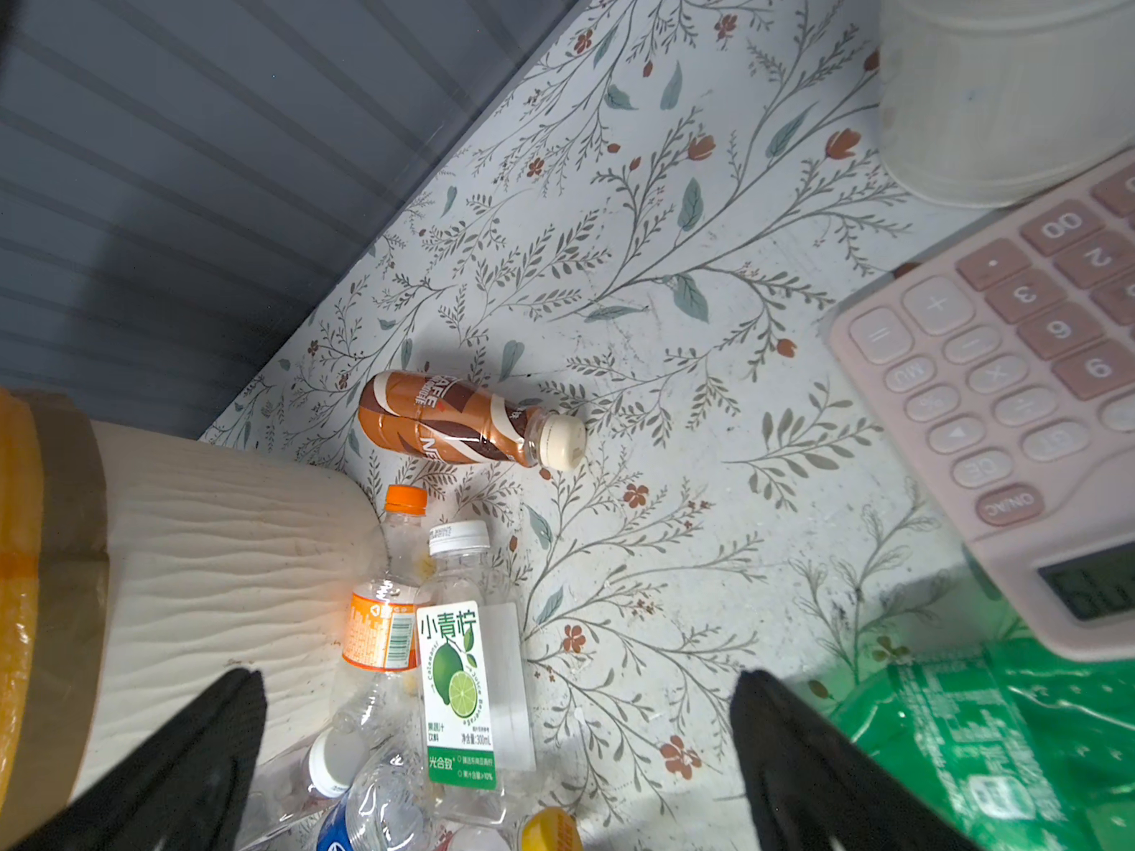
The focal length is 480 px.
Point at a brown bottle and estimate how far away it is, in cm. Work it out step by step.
Position in the image: (434, 417)
Endpoints: (464, 463), (480, 388)
Size in pixels = √((480 - 464)² + (463 - 388)²) = 77 px
True size ≈ 4.8 cm
Distance from the camera = focal length · true size / size in pixels = 480 · 4.8 / 77 = 29.9 cm
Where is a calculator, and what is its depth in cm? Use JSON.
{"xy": [1029, 360], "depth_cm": 17.8}
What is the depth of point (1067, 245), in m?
0.18
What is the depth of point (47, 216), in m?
0.41
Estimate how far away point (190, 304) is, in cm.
52.5
